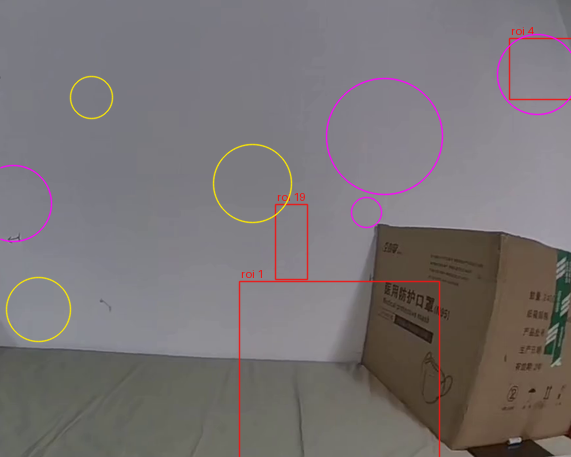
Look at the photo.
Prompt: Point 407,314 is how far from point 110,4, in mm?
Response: 1413

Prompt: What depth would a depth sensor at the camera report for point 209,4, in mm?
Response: 1196

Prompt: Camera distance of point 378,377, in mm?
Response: 1180

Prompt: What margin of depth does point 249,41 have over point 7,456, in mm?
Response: 790

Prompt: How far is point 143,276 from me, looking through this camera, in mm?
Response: 1137

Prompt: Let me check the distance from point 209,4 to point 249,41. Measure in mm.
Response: 199

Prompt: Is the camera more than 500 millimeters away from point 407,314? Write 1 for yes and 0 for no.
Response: 1

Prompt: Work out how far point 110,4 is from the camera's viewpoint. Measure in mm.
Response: 1116

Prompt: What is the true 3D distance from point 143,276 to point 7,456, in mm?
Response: 744

